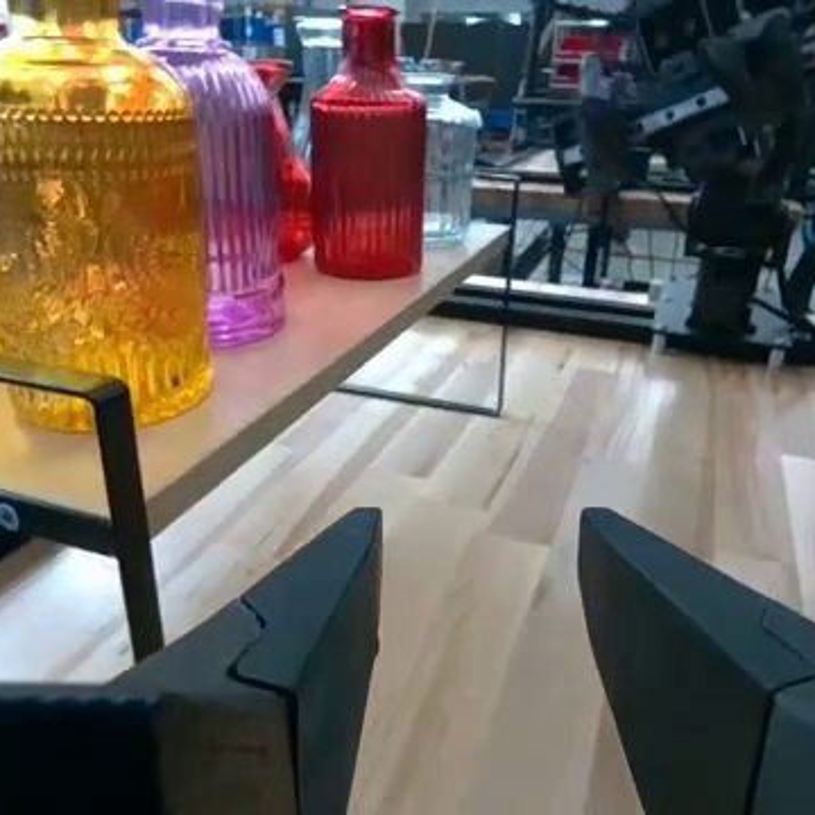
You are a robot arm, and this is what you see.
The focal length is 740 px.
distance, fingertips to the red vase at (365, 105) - 288 millimeters
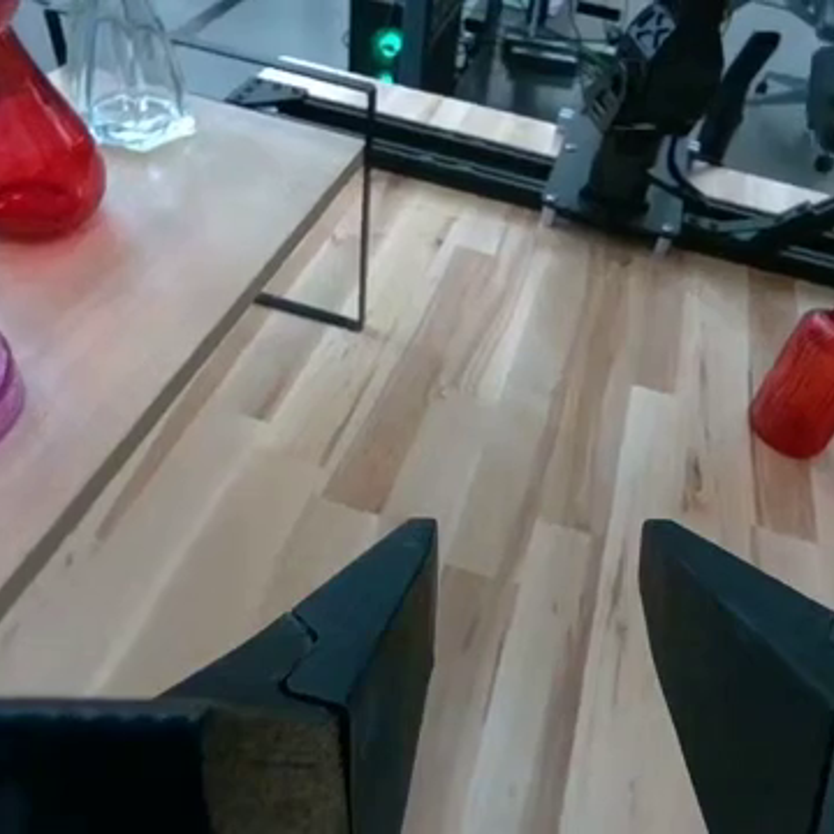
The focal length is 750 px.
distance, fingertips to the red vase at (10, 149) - 327 millimeters
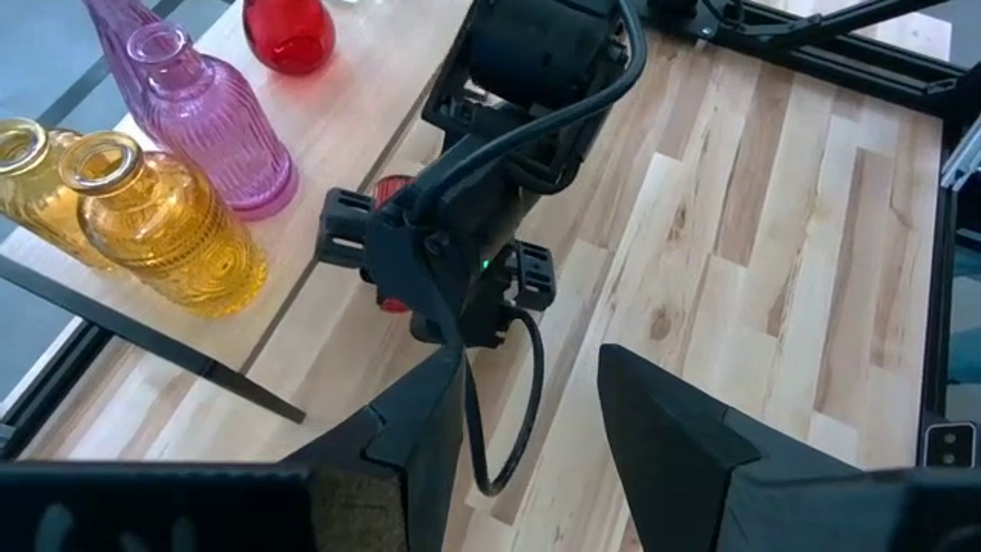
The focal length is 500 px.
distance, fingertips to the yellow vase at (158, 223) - 222 millimeters
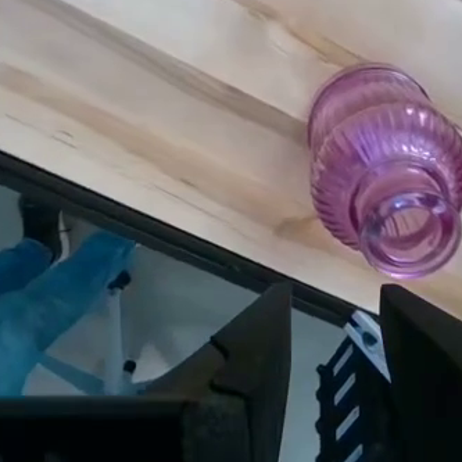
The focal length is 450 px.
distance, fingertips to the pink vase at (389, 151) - 66 millimeters
